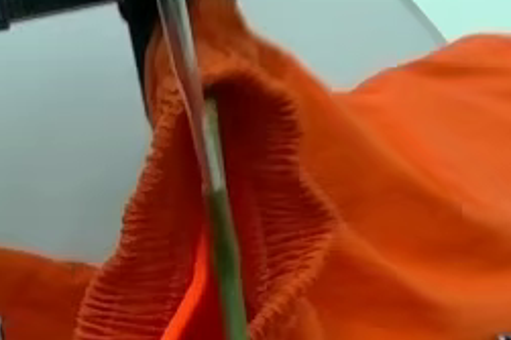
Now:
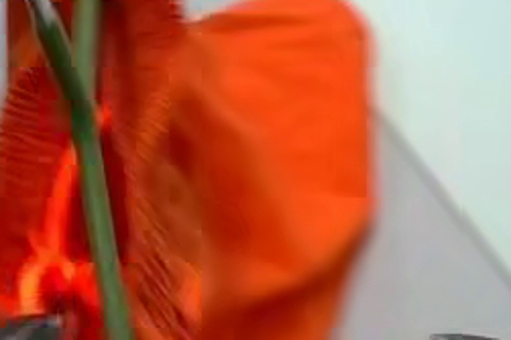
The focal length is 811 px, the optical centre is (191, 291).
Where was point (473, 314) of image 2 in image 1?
out of view
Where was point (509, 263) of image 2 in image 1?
out of view
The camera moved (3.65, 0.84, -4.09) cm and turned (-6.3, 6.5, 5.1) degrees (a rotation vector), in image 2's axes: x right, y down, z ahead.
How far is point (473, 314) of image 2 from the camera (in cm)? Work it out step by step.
Match in image 1: out of view, so can't triangulate
Depth by eye ≈ 35.0 cm
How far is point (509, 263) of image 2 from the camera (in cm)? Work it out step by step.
Match in image 1: out of view, so can't triangulate
Depth by eye ≈ 37.0 cm
